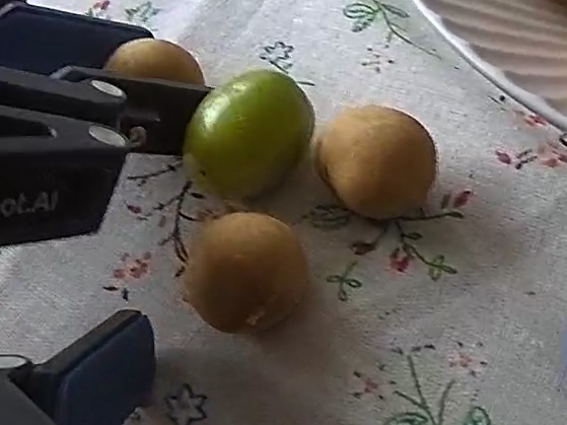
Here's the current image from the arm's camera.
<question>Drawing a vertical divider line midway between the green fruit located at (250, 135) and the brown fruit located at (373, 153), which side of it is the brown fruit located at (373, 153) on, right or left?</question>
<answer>Right.</answer>
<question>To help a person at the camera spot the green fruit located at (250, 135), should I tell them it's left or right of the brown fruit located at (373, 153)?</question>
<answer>Left.</answer>
